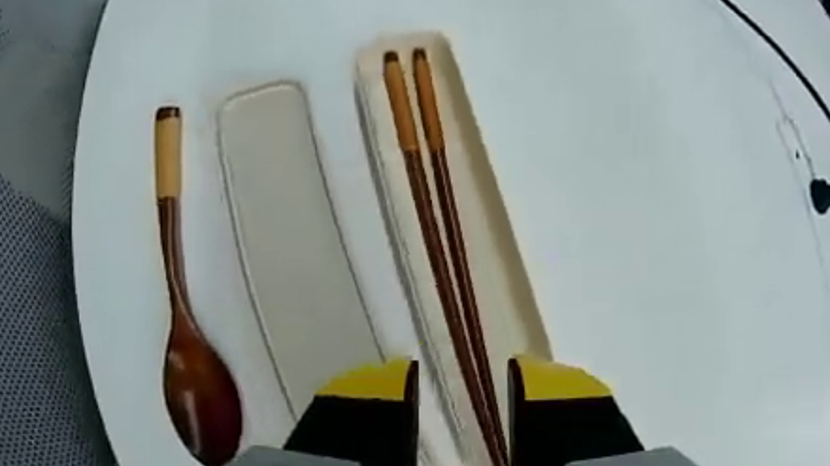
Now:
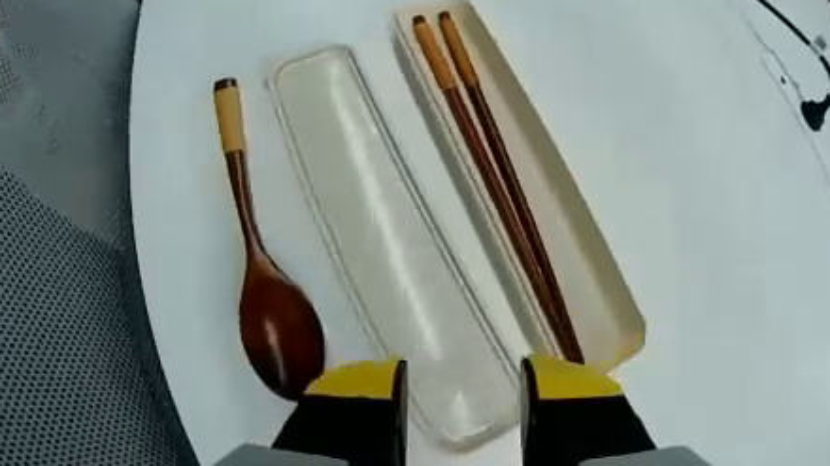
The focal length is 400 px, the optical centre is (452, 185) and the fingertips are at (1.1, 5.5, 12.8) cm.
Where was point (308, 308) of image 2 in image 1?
[227, 377]
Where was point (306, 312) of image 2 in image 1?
[225, 381]
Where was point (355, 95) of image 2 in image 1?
[302, 143]
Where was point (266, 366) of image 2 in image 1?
[185, 431]
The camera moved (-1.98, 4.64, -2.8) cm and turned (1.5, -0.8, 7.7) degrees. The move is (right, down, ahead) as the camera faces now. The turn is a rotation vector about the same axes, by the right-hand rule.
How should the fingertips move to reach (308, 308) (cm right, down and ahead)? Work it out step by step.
Same point in image 1: (227, 377)
Lens distortion: too large to triangulate
Estimated depth ≈ 17.0 cm
Right of the camera ≈ -6.7 cm
Down from the camera ≈ 5.7 cm
From the fingertips = (right, down, depth) − fingertips = (-6.7, 5.7, 17.0) − (1.1, 5.5, 12.8) = (-7.8, 0.2, 4.2) cm
Is that point where the fingertips would close? no
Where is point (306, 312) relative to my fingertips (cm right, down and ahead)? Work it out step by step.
Same point in image 1: (225, 381)
Lens distortion: too large to triangulate
Estimated depth ≈ 16.8 cm
Right of the camera ≈ -6.7 cm
Down from the camera ≈ 5.8 cm
From the fingertips = (right, down, depth) − fingertips = (-6.7, 5.8, 16.8) − (1.1, 5.5, 12.8) = (-7.8, 0.3, 4.0) cm
Is that point where the fingertips would close? no
